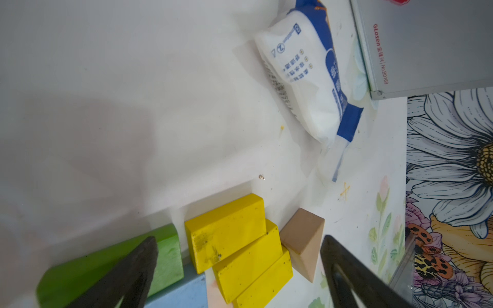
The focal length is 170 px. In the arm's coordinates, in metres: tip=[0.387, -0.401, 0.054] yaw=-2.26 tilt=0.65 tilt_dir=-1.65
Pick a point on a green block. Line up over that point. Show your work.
Green block: pixel (165, 250)
Where the gripper would land: (218, 221)
Gap right in the picture ~ -0.035 m
Gap up in the picture ~ -0.008 m
Picture right, in the arm's axes = (cos(yaw), sin(yaw)) = (cos(-2.26), sin(-2.26)) = (-0.636, -0.772)
Picture up, in the arm's axes = (-sin(yaw), cos(yaw)) = (0.772, -0.636)
Move = gap right * picture right + gap up * picture up = -0.035 * (-0.636, -0.772) + (-0.008) * (0.772, -0.636) = (0.016, 0.032) m
Goal = tip + move = (0.387, -0.401) + (0.016, 0.032) = (0.403, -0.369) m
Distance to move = sqrt(0.016**2 + 0.032**2) = 0.036 m
Lined up before moving (within 0.02 m)? 0.036 >= 0.02, so no
